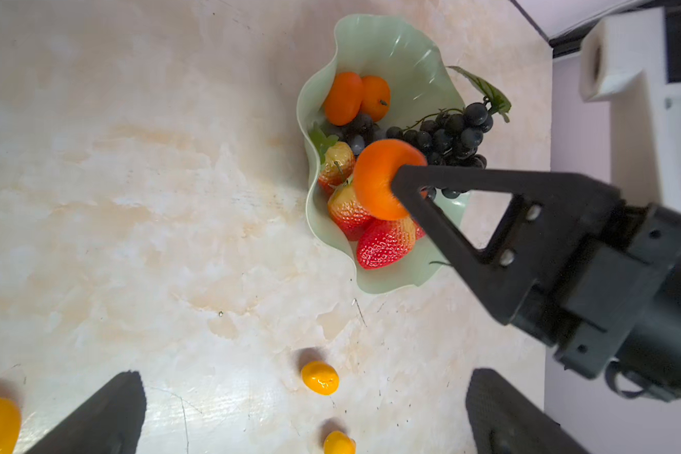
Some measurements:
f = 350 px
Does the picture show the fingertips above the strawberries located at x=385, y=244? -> No.
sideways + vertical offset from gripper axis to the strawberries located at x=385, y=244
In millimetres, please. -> It's 71 millimetres right and 75 millimetres down.
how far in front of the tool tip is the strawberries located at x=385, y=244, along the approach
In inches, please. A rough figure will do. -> Roughly 7 inches.
